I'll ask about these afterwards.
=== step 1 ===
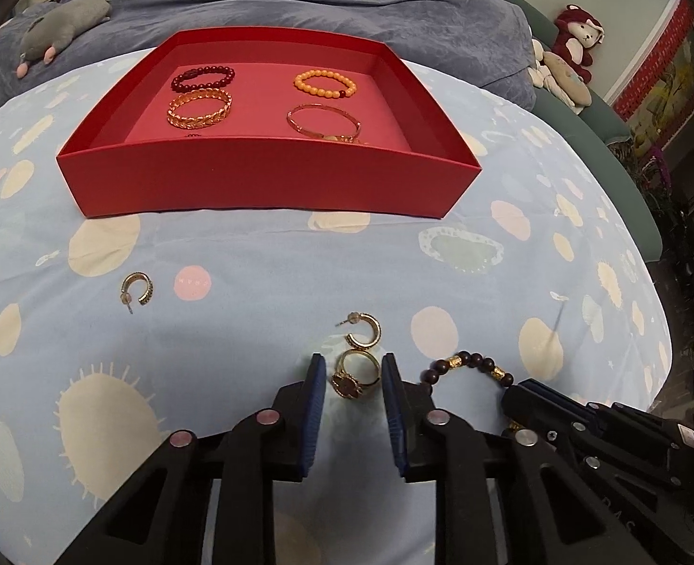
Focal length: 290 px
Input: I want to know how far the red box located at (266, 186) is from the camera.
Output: approximately 14.2 cm
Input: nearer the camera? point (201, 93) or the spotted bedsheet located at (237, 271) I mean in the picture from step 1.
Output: the spotted bedsheet located at (237, 271)
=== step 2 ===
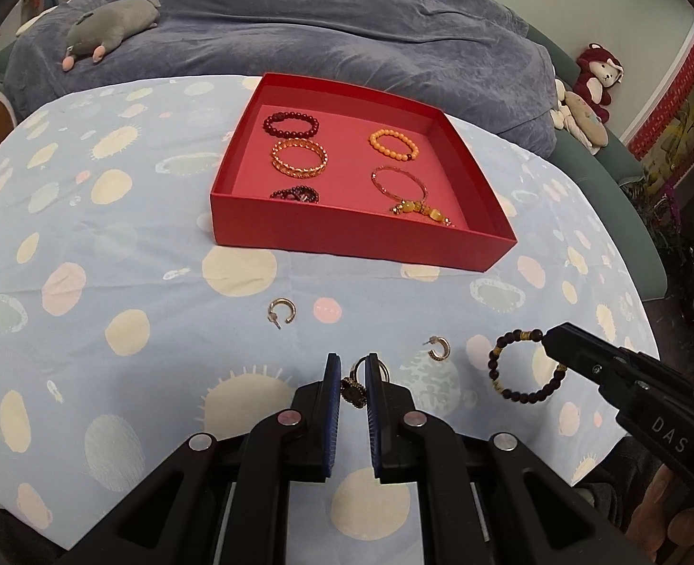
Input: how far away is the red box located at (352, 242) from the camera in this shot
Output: approximately 21.1 cm
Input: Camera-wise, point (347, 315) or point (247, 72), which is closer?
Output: point (347, 315)
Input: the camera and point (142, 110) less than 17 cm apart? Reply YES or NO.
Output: NO
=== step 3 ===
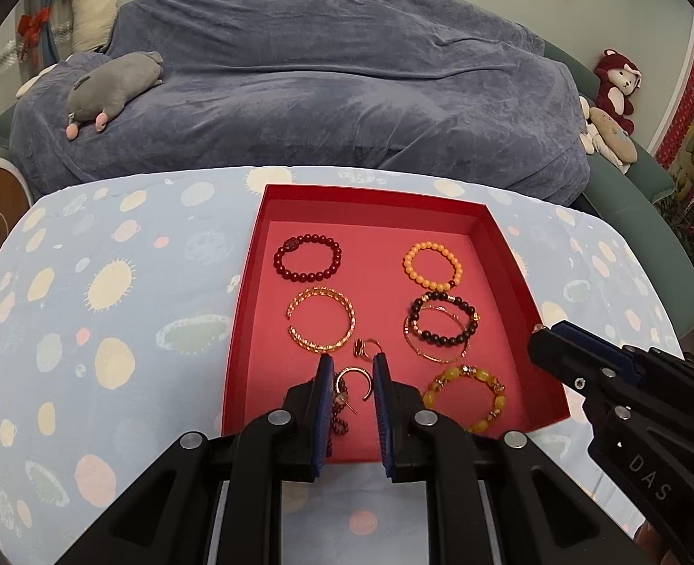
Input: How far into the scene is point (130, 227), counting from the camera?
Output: approximately 28.1 cm
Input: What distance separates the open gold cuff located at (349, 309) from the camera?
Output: approximately 24.9 cm
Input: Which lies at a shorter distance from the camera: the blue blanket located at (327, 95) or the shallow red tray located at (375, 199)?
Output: the shallow red tray
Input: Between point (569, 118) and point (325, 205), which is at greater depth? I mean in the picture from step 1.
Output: point (569, 118)
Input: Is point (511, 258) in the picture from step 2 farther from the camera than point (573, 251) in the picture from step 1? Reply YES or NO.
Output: YES
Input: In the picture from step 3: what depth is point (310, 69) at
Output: approximately 86.5 cm
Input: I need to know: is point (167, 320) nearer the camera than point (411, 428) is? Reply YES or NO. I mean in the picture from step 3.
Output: NO
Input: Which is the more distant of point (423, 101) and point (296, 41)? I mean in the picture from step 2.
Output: point (423, 101)
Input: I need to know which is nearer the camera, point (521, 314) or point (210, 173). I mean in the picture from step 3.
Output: point (521, 314)
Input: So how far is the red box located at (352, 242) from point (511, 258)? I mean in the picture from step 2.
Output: approximately 19.5 cm
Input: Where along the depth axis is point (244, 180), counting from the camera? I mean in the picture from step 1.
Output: approximately 13.6 cm
